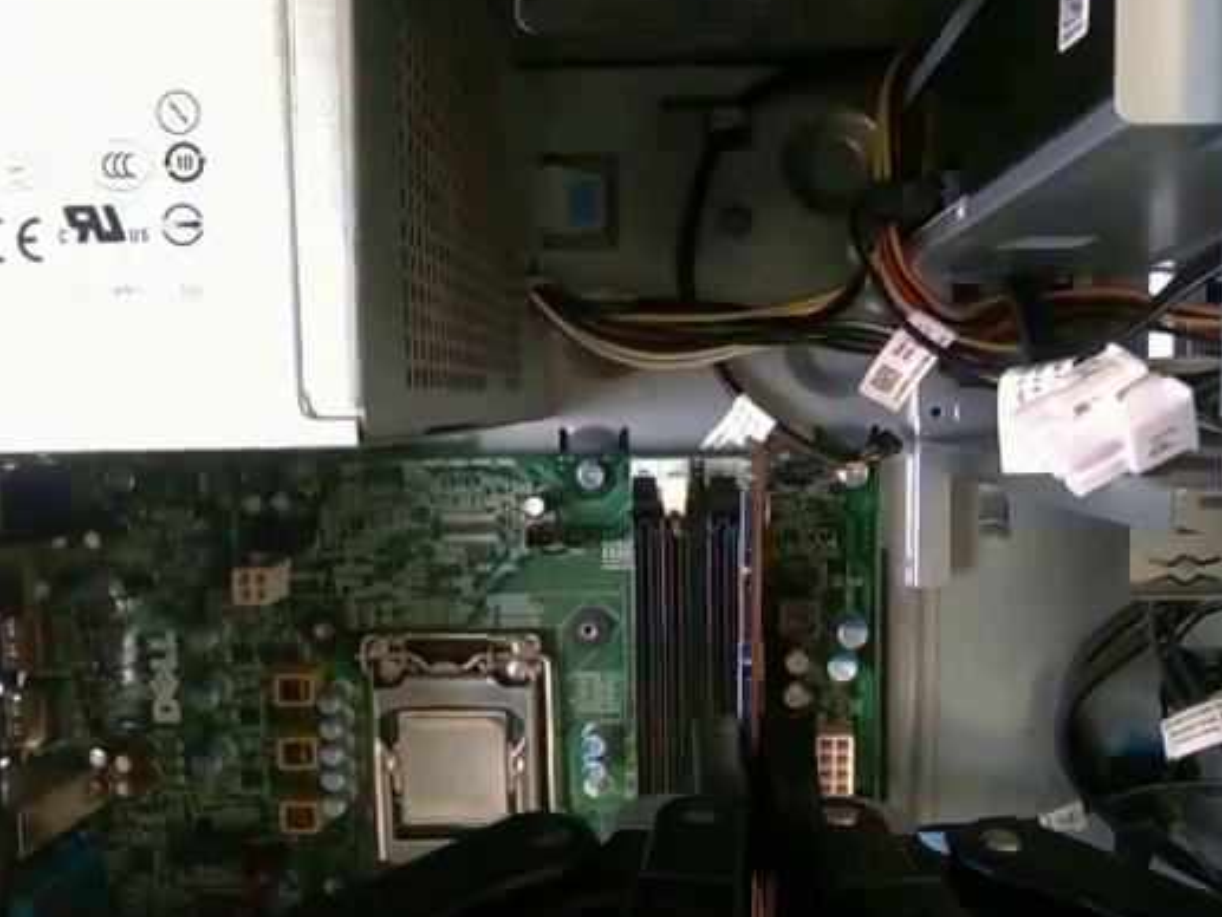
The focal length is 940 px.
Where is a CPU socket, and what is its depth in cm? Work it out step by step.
Position in the image: (464, 703)
Edge pixels: (373, 749), (555, 732)
Apparent span = √((555 − 373)² + (749 − 732)²) = 183 px
Real span ≈ 5.1 cm
Depth = focal length × real span / apparent span = 940 × 5.1 / 183 = 26.2 cm
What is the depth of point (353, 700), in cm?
26.3
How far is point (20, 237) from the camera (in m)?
0.114
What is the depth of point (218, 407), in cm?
11.6
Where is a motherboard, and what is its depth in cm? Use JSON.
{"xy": [289, 672], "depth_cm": 26.0}
